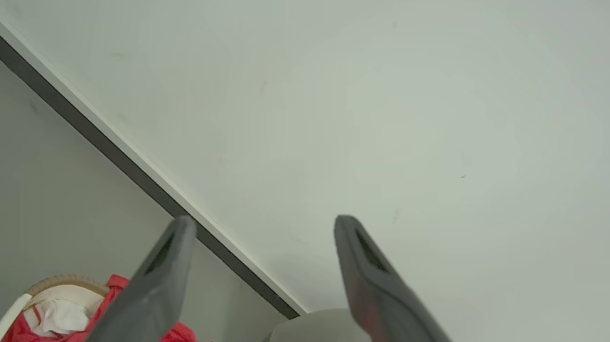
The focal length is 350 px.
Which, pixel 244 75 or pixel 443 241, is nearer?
pixel 244 75

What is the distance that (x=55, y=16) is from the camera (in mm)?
569

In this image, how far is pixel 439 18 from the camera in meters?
0.626

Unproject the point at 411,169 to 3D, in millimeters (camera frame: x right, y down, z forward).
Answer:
(222, -3, 771)

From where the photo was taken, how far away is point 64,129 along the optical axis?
64.8 centimetres

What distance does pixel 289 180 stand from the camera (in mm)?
772

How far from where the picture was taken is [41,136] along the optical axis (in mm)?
593

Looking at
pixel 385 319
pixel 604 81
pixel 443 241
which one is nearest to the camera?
pixel 385 319

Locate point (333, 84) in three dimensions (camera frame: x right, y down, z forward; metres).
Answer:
(0.051, -0.159, 0.670)

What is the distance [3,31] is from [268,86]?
490mm

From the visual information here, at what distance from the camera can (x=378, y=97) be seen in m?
0.687

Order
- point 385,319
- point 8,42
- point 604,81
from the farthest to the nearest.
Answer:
point 604,81, point 8,42, point 385,319

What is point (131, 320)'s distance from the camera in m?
0.065

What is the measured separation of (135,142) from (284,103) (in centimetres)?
32.5

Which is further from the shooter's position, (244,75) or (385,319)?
(244,75)

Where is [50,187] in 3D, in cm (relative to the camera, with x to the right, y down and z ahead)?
(-44.8, 2.7, 55.5)

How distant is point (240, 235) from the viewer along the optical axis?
0.849 meters

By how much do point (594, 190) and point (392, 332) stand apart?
3.155 feet

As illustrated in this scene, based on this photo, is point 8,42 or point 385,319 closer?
point 385,319

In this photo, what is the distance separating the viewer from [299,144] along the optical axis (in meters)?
0.727

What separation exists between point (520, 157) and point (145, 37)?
771 mm

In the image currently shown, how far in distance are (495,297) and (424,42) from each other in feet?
2.433

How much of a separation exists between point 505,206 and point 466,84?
320 mm
